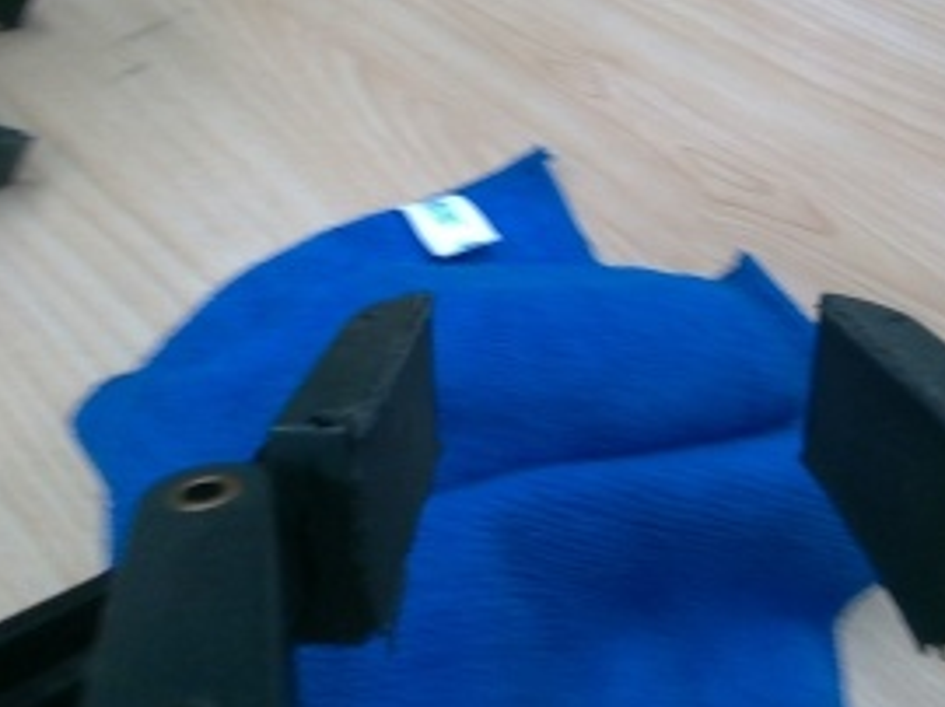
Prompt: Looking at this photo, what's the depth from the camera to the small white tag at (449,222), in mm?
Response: 237 millimetres

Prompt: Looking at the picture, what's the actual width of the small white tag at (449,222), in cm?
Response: 2.1 centimetres

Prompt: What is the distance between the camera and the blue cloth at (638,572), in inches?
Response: 6.8 inches

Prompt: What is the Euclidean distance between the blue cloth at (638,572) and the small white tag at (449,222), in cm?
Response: 11.9 centimetres

